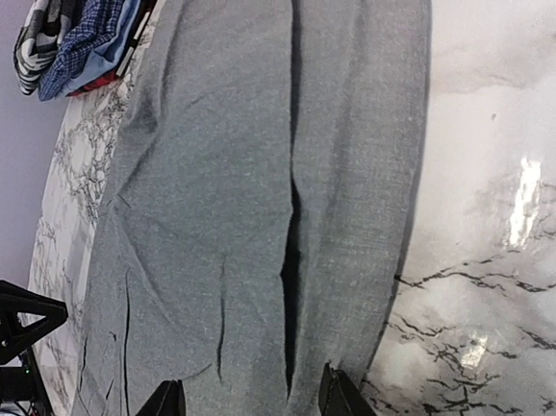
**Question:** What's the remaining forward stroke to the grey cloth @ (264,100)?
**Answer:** About 0.097 m

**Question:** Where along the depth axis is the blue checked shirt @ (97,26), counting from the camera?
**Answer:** About 0.279 m

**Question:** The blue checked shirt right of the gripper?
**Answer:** No

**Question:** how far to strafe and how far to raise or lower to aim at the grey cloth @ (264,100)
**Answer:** Right by 0.011 m, up by 0.077 m

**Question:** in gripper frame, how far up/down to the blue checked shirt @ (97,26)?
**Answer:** Up by 0.154 m

